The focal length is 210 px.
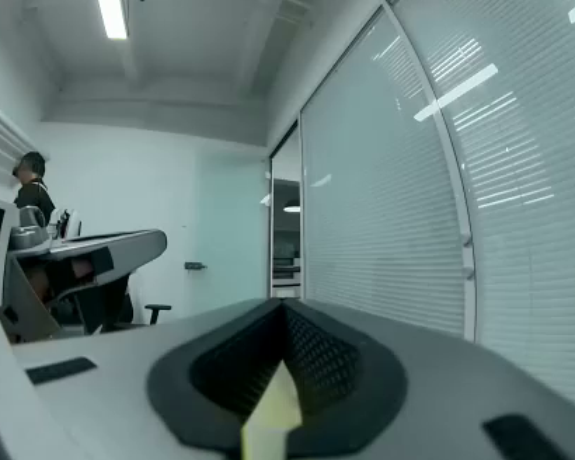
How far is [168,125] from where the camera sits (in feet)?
6.209

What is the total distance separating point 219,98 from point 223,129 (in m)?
0.446

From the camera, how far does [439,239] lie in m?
0.604

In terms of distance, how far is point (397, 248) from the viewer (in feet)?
2.489

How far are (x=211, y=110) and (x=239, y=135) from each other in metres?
0.462

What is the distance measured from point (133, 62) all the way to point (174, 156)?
1099 mm

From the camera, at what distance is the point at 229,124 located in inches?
82.57

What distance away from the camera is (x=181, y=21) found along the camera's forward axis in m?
1.291

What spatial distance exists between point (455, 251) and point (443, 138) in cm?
35.7

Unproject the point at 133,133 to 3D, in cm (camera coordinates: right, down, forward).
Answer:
(-160.6, -94.2, 175.7)

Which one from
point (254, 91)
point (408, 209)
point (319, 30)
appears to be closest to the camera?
point (408, 209)

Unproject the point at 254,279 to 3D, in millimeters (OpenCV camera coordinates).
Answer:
(-306, 471, 1989)

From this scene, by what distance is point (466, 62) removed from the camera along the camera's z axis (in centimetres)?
41.8

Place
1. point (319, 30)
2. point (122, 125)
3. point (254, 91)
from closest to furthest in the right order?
point (319, 30), point (122, 125), point (254, 91)

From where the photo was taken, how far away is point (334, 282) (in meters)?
1.109

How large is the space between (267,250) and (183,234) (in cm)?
79.6

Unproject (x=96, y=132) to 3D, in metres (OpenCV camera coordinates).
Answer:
(-2.037, -0.945, 1.616)

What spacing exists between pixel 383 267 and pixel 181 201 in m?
1.764

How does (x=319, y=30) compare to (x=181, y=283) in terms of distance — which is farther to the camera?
(x=181, y=283)

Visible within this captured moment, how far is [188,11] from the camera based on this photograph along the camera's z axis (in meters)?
1.207

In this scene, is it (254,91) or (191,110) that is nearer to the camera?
(191,110)

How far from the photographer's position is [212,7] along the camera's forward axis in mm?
1210

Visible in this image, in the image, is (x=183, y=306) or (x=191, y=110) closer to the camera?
(x=183, y=306)
